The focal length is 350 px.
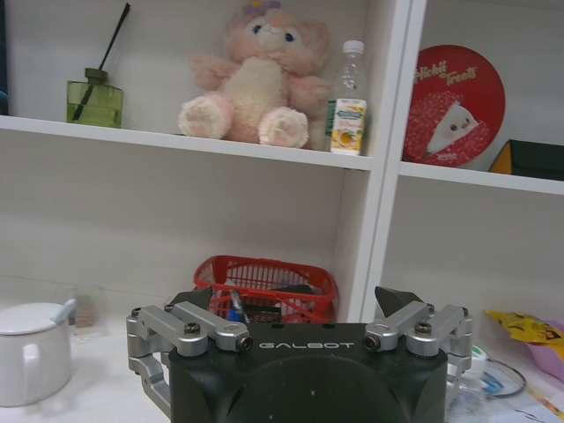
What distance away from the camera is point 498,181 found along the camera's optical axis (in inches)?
17.88

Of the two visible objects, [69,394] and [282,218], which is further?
[282,218]

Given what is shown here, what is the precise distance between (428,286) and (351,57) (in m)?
0.482

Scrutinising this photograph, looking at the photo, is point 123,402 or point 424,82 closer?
point 123,402

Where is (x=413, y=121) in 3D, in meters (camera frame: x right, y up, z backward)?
(0.237, 0.162, -0.596)

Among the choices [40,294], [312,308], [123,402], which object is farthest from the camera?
[40,294]

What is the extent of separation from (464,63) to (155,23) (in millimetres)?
570

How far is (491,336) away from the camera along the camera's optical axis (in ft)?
2.364

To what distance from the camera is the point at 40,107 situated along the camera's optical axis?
690 mm

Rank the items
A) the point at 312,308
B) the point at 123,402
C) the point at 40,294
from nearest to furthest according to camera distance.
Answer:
the point at 123,402 < the point at 312,308 < the point at 40,294

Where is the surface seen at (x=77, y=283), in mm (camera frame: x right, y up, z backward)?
(-435, -150, -750)

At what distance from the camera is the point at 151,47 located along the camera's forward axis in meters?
0.667

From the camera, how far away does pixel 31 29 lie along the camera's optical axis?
0.668 m

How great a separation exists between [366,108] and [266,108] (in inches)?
6.27

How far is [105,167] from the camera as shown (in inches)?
27.88

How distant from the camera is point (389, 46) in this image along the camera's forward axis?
44.0 centimetres

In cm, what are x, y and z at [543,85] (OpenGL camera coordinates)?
(50.4, 24.4, -64.7)

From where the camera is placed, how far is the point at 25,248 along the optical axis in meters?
0.743

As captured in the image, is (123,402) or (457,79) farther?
(457,79)

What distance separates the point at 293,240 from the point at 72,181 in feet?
1.565

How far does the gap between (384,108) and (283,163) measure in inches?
10.97

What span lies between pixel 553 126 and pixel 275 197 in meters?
0.555

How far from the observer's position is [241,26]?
58.8 centimetres
